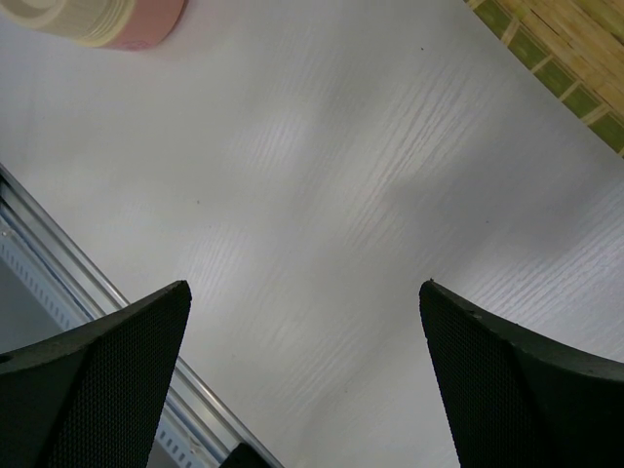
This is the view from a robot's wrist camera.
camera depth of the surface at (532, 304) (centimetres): 19.7
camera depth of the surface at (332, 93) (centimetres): 22.1
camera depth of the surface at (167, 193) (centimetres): 31.3
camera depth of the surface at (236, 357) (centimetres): 32.6
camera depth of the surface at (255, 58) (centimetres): 23.9
